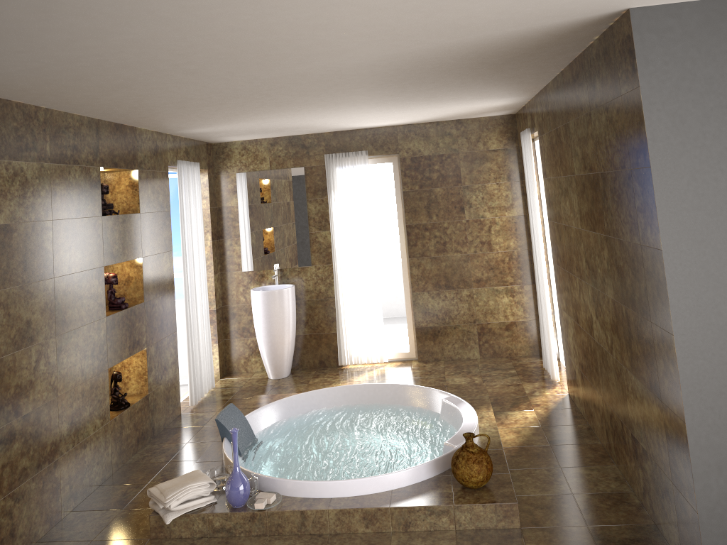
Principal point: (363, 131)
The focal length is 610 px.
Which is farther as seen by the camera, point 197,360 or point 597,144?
point 197,360

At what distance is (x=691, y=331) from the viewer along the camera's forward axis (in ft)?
8.50

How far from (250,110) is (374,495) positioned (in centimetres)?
273

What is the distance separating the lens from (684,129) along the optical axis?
8.76 ft

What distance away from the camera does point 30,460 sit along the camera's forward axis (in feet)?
11.3

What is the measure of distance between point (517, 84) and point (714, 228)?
7.03 ft

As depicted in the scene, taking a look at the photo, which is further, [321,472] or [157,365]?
[157,365]

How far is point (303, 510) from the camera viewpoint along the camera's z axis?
3.29 meters

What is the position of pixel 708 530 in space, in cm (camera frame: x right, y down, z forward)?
(141, 163, 251)

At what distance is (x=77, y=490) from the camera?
12.6ft

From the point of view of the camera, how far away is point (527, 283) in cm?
635

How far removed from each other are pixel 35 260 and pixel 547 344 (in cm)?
425

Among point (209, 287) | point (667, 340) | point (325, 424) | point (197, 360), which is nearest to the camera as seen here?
point (667, 340)

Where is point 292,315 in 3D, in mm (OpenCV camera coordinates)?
(-725, 1890, 6300)

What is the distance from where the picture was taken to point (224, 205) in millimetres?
6788

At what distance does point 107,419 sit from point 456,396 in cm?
250

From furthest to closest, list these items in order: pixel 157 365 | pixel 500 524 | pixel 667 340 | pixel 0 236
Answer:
pixel 157 365, pixel 0 236, pixel 500 524, pixel 667 340

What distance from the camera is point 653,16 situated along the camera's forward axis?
8.96 ft

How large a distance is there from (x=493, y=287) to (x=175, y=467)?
3469mm

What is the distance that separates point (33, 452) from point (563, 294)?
3.78 metres

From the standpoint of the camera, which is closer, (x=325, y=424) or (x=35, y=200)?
(x=35, y=200)

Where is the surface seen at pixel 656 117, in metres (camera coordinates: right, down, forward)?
(1.28, -0.06, 2.69)

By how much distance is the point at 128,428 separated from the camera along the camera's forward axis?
4.53 m
